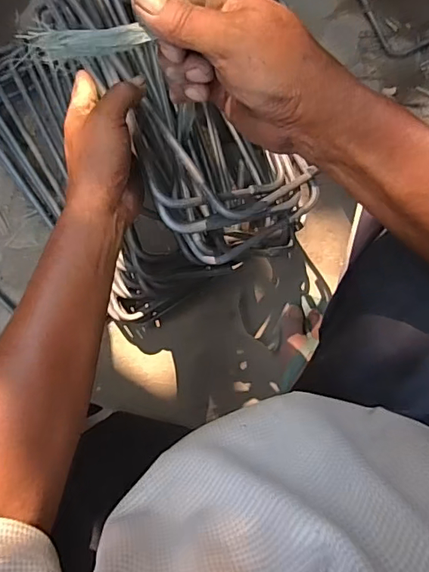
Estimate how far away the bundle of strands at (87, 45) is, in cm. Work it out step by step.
Endpoints: (25, 47), (152, 38)
Physical span ≈ 7.1 cm
Span in the image = √((152 − 25)² + (47 − 38)²) = 127 px
Focal length ≈ 480 px
Distance = focal length × physical span ÷ span in the image = 480 × 7.1 ÷ 127 = 26.8 cm
